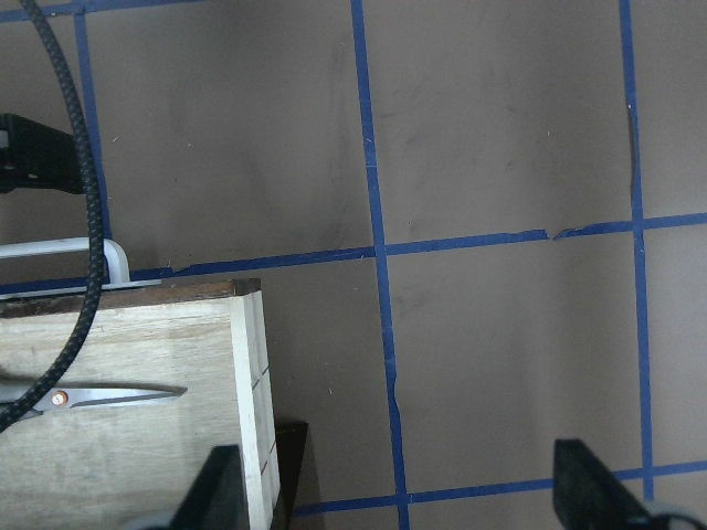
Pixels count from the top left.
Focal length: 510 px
From the jaws, how far left or right is the scissors? I need it in centimeters. Tell me briefly.
About 21.0 cm left, I think.

if the hand moves 9 cm straight ahead, does it still fall short of the scissors
Yes

